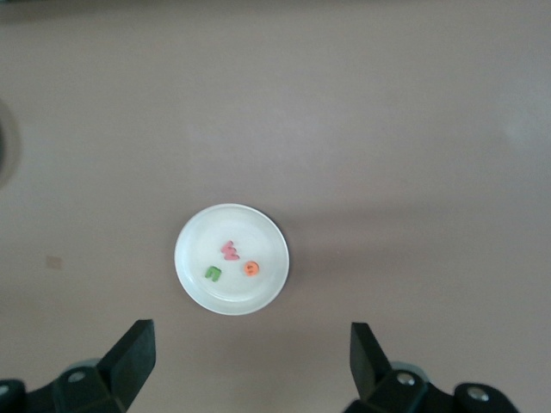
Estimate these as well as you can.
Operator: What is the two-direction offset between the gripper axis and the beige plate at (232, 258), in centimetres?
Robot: Move 6.7 cm to the left and 8.1 cm down.
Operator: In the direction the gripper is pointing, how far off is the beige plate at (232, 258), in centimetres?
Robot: 42.7 cm.
